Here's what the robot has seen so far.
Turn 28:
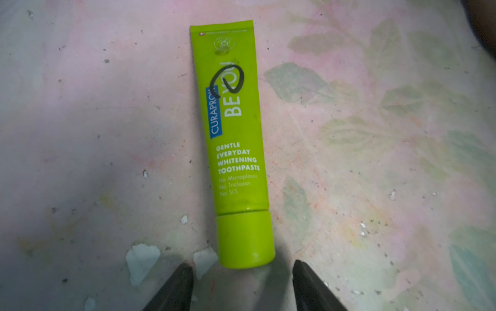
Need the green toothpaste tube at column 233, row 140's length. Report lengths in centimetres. Approximately 13.2 centimeters
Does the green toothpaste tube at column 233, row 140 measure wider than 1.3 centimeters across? Yes
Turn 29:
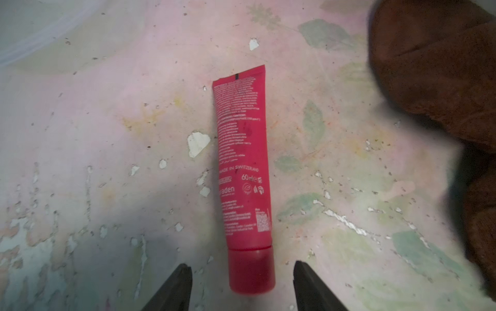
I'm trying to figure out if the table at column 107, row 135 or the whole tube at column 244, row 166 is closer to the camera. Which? The whole tube
